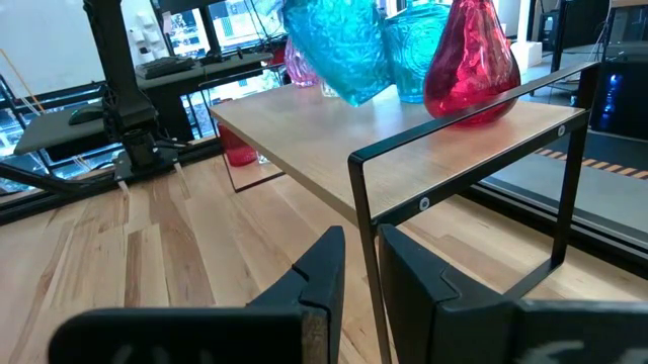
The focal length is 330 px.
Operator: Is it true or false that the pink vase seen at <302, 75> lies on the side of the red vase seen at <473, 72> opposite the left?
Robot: False
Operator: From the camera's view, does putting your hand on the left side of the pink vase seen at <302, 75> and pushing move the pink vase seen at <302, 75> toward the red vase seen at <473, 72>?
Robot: Yes
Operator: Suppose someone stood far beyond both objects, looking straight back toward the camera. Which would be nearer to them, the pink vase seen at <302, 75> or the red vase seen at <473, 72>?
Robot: The pink vase
